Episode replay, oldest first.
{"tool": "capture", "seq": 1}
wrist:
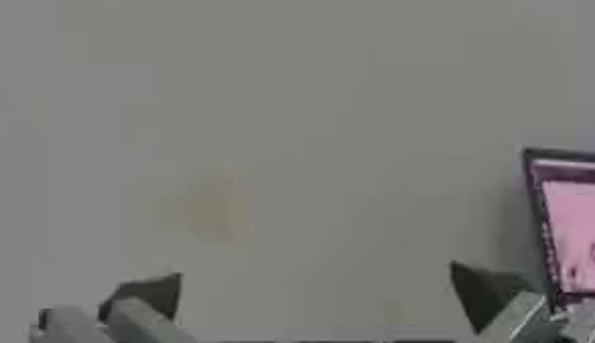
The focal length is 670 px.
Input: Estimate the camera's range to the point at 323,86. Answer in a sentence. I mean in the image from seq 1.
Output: The distance between the lens and the point at 323,86 is 69.6 centimeters.
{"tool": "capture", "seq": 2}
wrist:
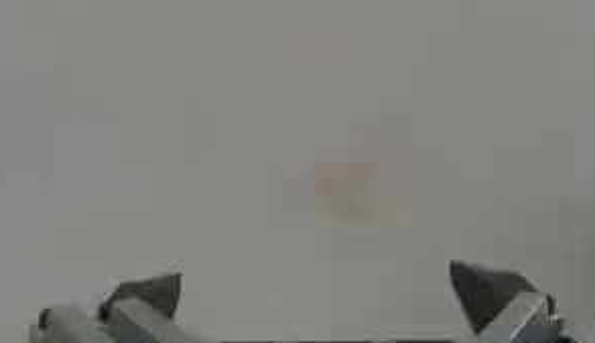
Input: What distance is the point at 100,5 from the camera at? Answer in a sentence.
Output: The point at 100,5 lies at roughly 66.8 centimeters from the camera.
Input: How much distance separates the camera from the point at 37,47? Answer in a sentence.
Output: The point at 37,47 lies at roughly 66.7 centimeters from the camera.
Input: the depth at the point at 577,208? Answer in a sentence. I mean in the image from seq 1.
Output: The distance from the camera to the point at 577,208 comes out to 70.5 centimeters.
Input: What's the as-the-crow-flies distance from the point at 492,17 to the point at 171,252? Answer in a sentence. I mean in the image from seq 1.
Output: The segment joining the point at 492,17 and the point at 171,252 has a length of 43.4 centimeters.
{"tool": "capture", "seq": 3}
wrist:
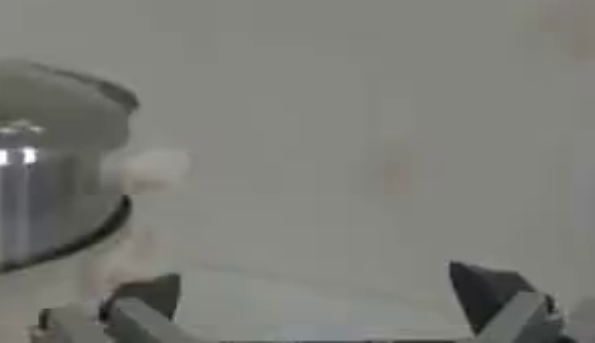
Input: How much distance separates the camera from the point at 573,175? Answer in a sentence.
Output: The depth of the point at 573,175 is 69.9 centimeters.
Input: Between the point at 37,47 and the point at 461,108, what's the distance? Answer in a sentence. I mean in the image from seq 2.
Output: The Euclidean distance from the point at 37,47 to the point at 461,108 measures 45.2 centimeters.
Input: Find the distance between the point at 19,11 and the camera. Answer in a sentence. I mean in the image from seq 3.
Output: Seen from the camera, the point at 19,11 lies at a depth of 71.8 centimeters.
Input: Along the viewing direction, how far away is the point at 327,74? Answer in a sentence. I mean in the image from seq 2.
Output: Looking through the camera, the point at 327,74 is about 69.7 centimeters away.
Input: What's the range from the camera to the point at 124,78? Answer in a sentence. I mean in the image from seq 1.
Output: The point at 124,78 has a depth from the camera of 65.4 centimeters.
